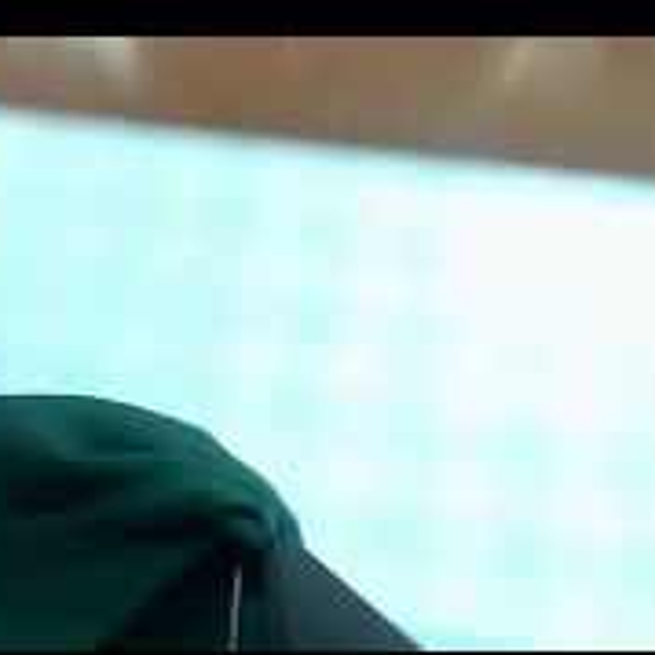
What distance separates the point at column 437, row 492 from the camera? Use inches. Answer: 22.6 in
Depth of the point at column 323, row 514 from the viewer? Use inches. Answer: 22.0 in
Can you measure the point at column 612, row 521 to the point at column 323, row 514? Use inches. Answer: 7.5 in
What's the range from the camera to the point at column 236, row 360? Use inches. Answer: 24.0 in
I want to know how far the point at column 612, row 521 is from the camera. Use inches. Answer: 22.5 in
Using depth, how far is the point at column 408, row 547 from the point at column 236, row 360? Use inches. Answer: 7.1 in
